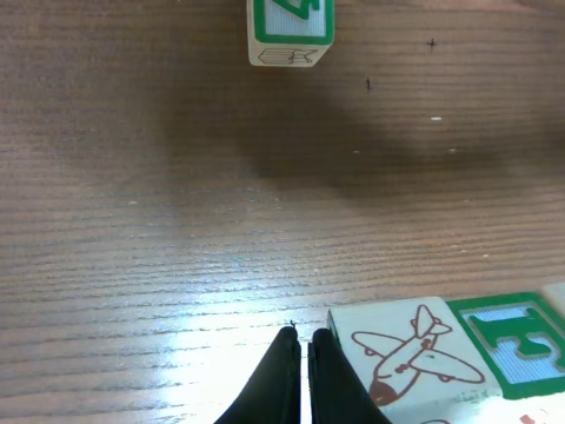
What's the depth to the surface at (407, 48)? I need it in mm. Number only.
177

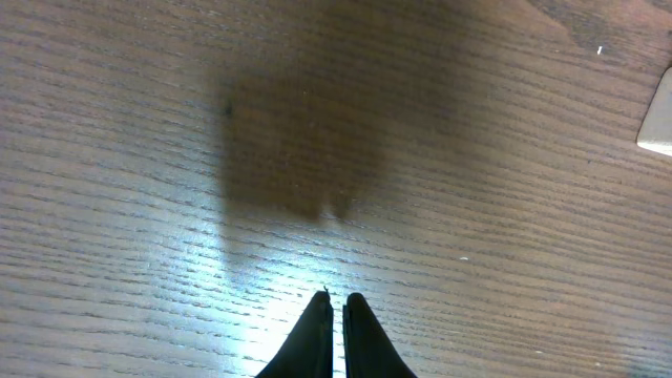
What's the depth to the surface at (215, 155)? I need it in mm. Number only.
111

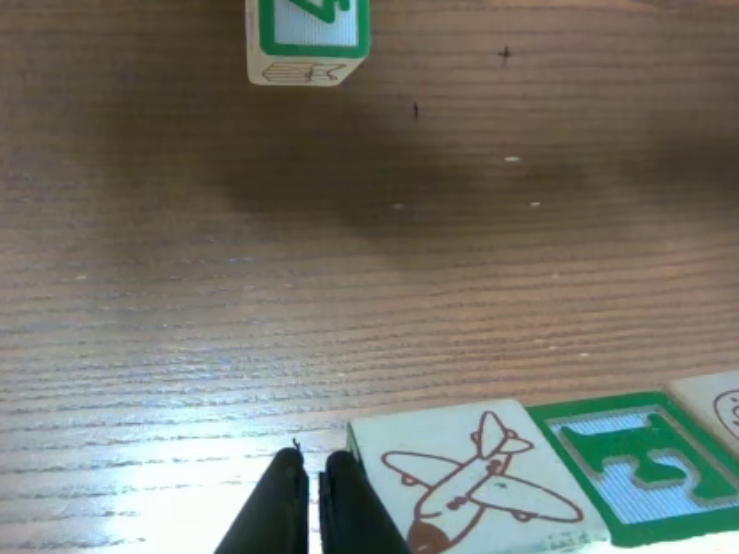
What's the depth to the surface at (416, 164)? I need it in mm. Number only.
193

